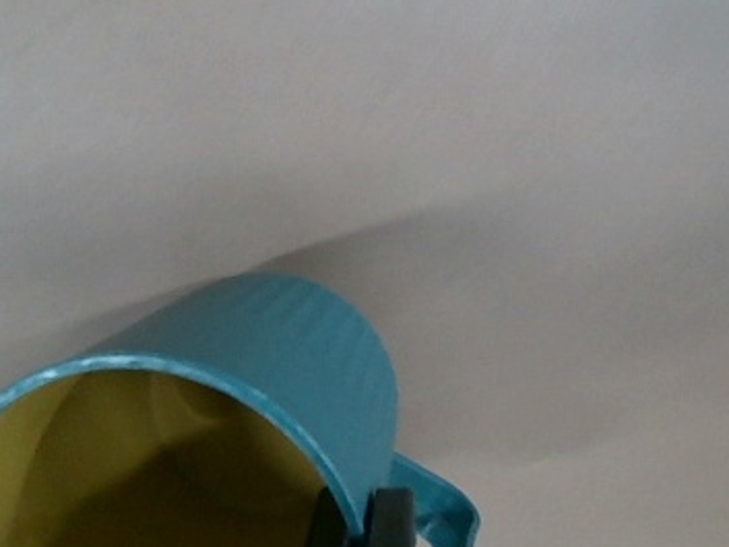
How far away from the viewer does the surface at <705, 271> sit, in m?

Around 0.253m.

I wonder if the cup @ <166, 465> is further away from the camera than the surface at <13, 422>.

Yep.

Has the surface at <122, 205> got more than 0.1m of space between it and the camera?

Yep.

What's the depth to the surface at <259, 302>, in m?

Around 0.197m.

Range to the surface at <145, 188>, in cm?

Around 23.8cm.

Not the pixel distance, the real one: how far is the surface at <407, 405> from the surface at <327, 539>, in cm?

Around 12.0cm.

